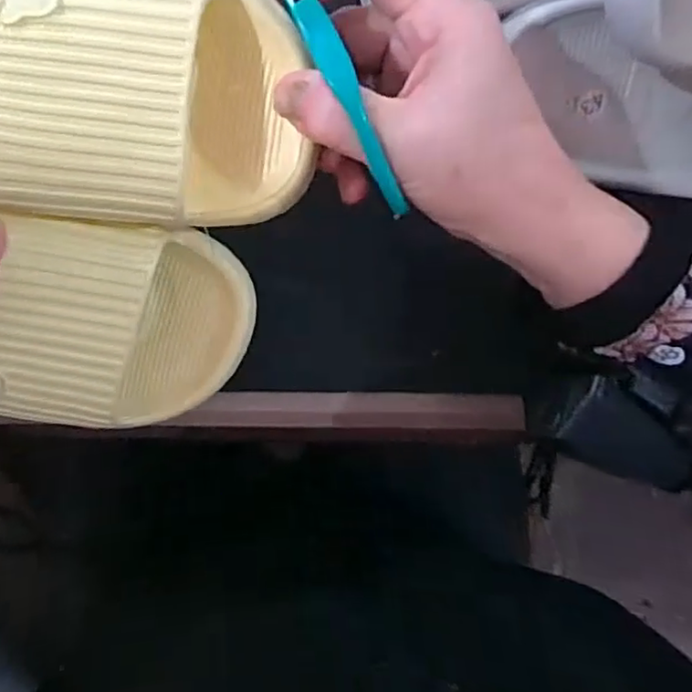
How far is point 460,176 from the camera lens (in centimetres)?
22.4

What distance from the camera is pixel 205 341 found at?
281 millimetres

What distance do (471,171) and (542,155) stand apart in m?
0.03

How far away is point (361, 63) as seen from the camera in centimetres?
24.6

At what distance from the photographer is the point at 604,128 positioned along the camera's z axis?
0.31 meters

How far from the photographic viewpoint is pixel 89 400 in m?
0.25

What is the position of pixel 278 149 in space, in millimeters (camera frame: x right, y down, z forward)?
(-28, -78, 242)

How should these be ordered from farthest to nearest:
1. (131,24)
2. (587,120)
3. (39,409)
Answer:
1. (587,120)
2. (39,409)
3. (131,24)

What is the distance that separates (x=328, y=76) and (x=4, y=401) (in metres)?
0.18

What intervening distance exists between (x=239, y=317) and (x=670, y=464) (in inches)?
7.50

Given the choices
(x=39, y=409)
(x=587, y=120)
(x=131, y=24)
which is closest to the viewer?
(x=131, y=24)

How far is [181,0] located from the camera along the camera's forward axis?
7.89 inches

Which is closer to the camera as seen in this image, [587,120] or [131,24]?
[131,24]

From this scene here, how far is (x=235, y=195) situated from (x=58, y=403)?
0.374 ft

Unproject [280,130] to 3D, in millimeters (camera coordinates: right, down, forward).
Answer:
(-28, -85, 240)

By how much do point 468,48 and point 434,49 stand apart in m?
0.01

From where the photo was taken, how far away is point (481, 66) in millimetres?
218

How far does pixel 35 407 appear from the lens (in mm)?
246

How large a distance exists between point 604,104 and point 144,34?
21.4 cm

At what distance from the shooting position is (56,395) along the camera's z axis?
0.810 ft

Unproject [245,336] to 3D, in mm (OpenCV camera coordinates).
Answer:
(-49, -5, 284)
